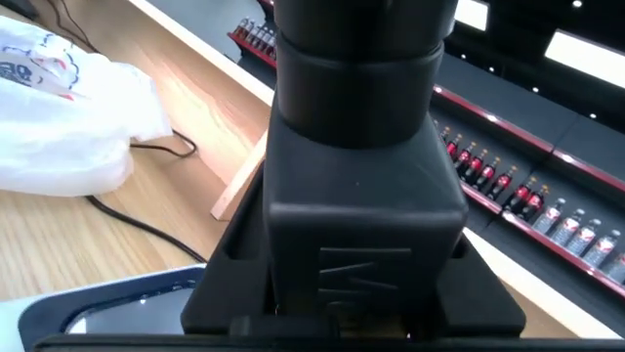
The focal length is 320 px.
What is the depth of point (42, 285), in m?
0.165
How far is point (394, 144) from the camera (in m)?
0.068
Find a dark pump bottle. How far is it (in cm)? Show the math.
Pixel: (502, 182)
Opposite edges: (490, 199), (513, 166)
Span in the image = sqrt((513 - 490)**2 + (199 - 166)**2) = 40 px
Actual span ~ 20.5 cm
Distance = focal length * actual span / span in the image = 320 * 20.5 / 40 = 164.0 cm
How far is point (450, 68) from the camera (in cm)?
189.2
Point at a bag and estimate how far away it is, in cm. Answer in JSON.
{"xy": [57, 128], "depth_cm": 21.8}
